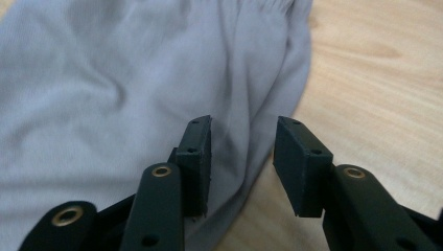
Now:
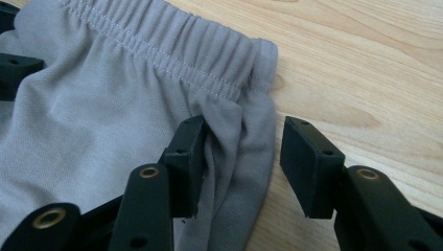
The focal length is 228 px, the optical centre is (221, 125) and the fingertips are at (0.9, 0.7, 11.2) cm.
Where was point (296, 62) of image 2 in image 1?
[329, 9]
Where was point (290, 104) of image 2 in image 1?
[324, 38]
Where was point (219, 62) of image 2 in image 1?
out of view
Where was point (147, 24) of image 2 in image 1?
out of view
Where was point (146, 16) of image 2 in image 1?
out of view
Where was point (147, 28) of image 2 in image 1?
out of view
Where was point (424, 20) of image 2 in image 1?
out of view
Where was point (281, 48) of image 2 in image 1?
out of view
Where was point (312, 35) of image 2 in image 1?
out of view
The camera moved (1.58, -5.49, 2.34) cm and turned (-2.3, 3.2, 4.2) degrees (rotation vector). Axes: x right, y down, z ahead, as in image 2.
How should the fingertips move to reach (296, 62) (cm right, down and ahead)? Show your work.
In image 1: (329, 9)
Lens distortion: small
Corrected for the turn = (329, 9) rotated by (2.3, -3.2, -4.2) degrees = (307, -7)
Parallax in y = -7 - 62 = -69 px
Pixels from centre = -7 - 125 = -132 px
Depth = (focal length * move down - pixels from centre * move ahead) / parallax = (228 * (-5.49) - (-132) * 2.34) / (-69) = (-1251.72 - (-308.88)) / (-69) = -942.84 / (-69) = 13.7 cm
Right of the camera = (x - centre x) * depth / focal length = (296 - 221) * 13.7 / 228 = 4.5 cm
Down from the camera = (y - centre y) * depth / focal length = (62 - 125) * 13.7 / 228 = -3.8 cm
Offset = (right, down, depth) - fingertips = (4.5, -3.8, 13.7) - (0.9, 0.7, 11.2) = (3.6, -4.5, 2.5) cm
Is that point where the fingertips would close? no
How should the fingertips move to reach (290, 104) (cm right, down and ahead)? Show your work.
In image 1: (324, 38)
Lens distortion: small
Corrected for the turn = (324, 38) rotated by (2.3, -3.2, -4.2) degrees = (304, 23)
Parallax in y = 23 - 104 = -81 px
Pixels from centre = 23 - 125 = -102 px
Depth = (focal length * move down - pixels from centre * move ahead) / parallax = (228 * (-5.49) - (-102) * 2.34) / (-81) = (-1251.72 - (-238.68)) / (-81) = -1013.04 / (-81) = 12.5 cm
Right of the camera = (x - centre x) * depth / focal length = (290 - 221) * 12.5 / 228 = 3.8 cm
Down from the camera = (y - centre y) * depth / focal length = (104 - 125) * 12.5 / 228 = -1.2 cm
Offset = (right, down, depth) - fingertips = (3.8, -1.2, 12.5) - (0.9, 0.7, 11.2) = (2.9, -1.9, 1.3) cm
Is that point where the fingertips would close? no
